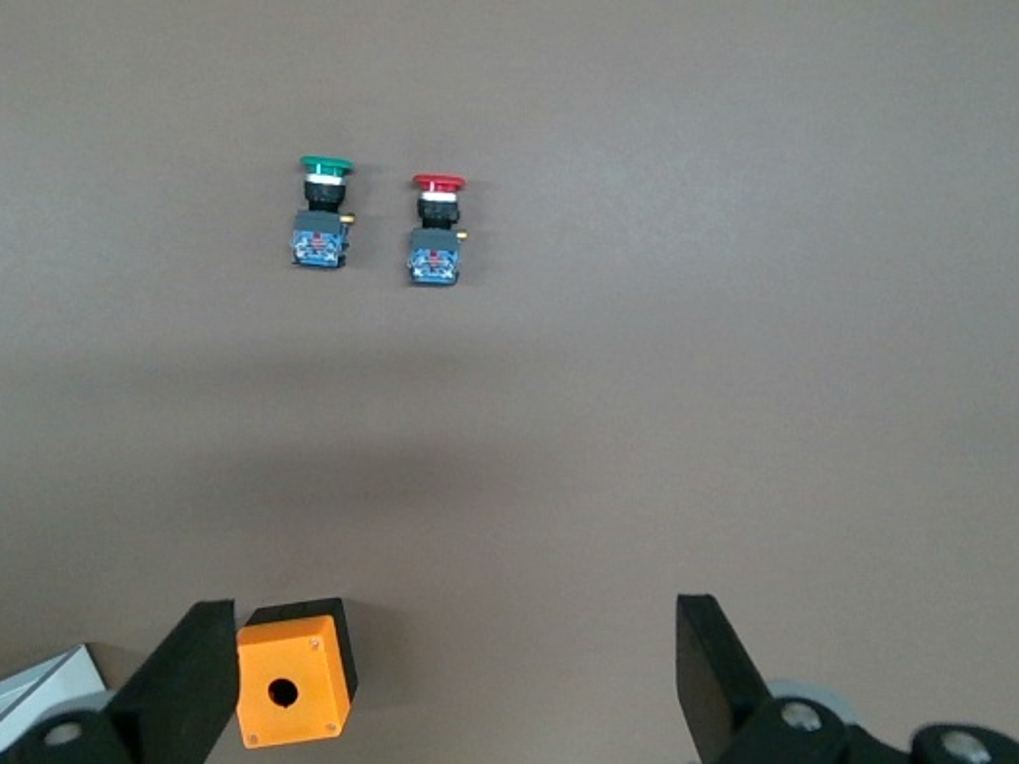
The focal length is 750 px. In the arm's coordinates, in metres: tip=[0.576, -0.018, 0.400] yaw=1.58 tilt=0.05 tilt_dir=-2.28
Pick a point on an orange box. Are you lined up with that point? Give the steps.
Orange box: pixel (294, 649)
Spot straight below the gripper: (509, 373)
Gap right in the image ≈ -0.156 m
Gap up in the image ≈ -0.190 m
Image right, in the arm's axes = (cos(yaw), sin(yaw)) = (cos(1.58), sin(1.58)) = (-0.009, 1.000)
Image up, in the arm's axes = (-sin(yaw), cos(yaw)) = (-1.000, -0.009)
Move = gap right × image right + gap up × image up = -0.156 × (-0.009, 1.000) + (-0.190) × (-1.000, -0.009) = (0.191, -0.154) m
Target = tip + move = (0.576, -0.018) + (0.191, -0.154) = (0.767, -0.172) m
Distance to move = √(0.191² + (-0.154)²) = 0.245 m
Lined up (within 0.02 m)? 0.245 ≥ 0.02, so no
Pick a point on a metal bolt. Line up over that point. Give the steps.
Metal bolt: pixel (962, 745)
Spot straight below the gripper: (509, 373)
Gap right in the image ≈ 0.071 m
Gap up in the image ≈ 0.012 m, ignoring height (the point only appears below the landing spot because of the viewpoint)
Image right, in the arm's axes = (cos(yaw), sin(yaw)) = (cos(1.58), sin(1.58)) = (-0.009, 1.000)
Image up, in the arm's axes = (-sin(yaw), cos(yaw)) = (-1.000, -0.009)
Move = gap right × image right + gap up × image up = 0.071 × (-0.009, 1.000) + 0.012 × (-1.000, -0.009) = (-0.013, 0.071) m
Target = tip + move = (0.576, -0.018) + (-0.013, 0.071) = (0.563, 0.053) m
Distance to move = √((-0.013)² + 0.071²) = 0.072 m
Already lined up (within 0.02 m)? 0.072 ≥ 0.02, so no
